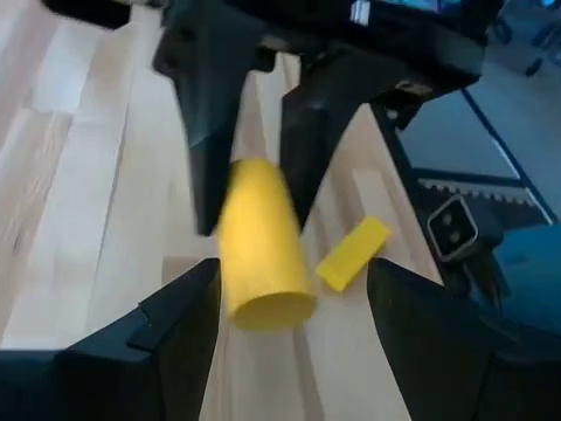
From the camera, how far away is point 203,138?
0.437ft

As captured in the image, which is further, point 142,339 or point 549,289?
point 549,289

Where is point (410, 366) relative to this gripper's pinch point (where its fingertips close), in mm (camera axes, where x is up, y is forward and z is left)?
(-13, -29, -24)

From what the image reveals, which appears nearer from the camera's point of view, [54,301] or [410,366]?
[410,366]

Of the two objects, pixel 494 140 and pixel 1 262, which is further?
pixel 494 140

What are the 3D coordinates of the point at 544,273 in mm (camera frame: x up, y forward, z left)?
(-103, 644, -433)

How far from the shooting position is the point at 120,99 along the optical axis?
35.4 cm

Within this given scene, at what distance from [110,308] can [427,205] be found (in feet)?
0.979

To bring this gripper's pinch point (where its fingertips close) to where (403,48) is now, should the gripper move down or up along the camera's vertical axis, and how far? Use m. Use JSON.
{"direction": "up", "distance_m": 0.089}

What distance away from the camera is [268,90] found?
0.429 meters

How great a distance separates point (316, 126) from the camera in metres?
0.153

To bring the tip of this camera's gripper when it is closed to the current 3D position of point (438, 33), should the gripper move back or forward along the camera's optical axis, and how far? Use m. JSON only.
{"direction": "forward", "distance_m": 0.051}

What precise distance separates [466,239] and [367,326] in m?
0.107

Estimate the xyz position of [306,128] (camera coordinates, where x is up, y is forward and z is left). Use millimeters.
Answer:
(34, 158, -11)

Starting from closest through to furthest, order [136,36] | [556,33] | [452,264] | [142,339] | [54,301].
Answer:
[142,339], [54,301], [452,264], [136,36], [556,33]

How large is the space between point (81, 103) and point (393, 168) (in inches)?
12.30

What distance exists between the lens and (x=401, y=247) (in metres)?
0.338

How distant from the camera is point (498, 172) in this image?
189.2cm

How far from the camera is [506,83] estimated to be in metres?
2.566

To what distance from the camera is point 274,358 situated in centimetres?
24.5

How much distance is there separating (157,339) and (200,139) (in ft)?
0.286

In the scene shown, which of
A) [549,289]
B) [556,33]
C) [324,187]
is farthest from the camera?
[556,33]

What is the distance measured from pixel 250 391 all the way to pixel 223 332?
40 mm

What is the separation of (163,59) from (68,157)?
0.190m

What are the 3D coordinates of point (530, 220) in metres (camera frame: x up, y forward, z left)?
(-0.044, 1.726, -1.099)

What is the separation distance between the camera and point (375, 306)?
9.9 cm

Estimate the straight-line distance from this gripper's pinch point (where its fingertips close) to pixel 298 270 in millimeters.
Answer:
10
